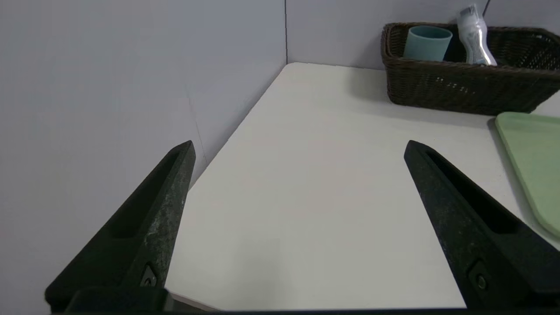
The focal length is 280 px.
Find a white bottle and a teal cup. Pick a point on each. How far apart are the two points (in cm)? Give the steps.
White bottle: pixel (473, 29), depth ≈ 52.1 cm
Teal cup: pixel (428, 46), depth ≈ 49.1 cm
Difference across the image ≈ 10.9 cm
Depth difference = 52.1 - 49.1 = 3.0 cm
Total distance = sqrt(difference across the image^2 + depth difference^2) = sqrt(10.9^2 + 3.0^2) = 11.3 cm
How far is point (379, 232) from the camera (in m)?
0.328
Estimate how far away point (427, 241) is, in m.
0.315
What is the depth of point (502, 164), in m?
0.396
